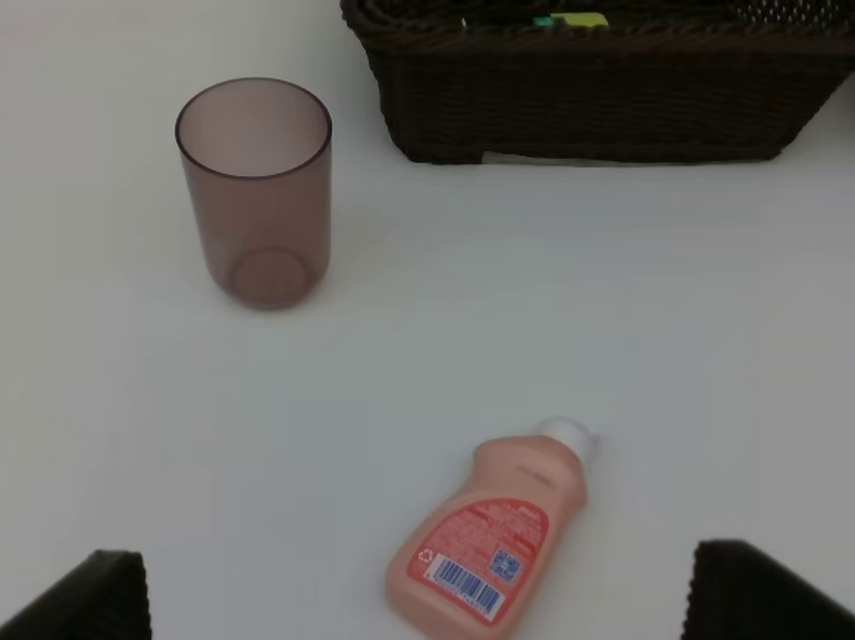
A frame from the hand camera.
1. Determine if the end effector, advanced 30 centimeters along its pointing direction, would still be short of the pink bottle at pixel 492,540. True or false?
False
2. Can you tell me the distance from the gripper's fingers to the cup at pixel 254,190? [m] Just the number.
0.286
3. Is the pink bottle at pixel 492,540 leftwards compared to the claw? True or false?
False
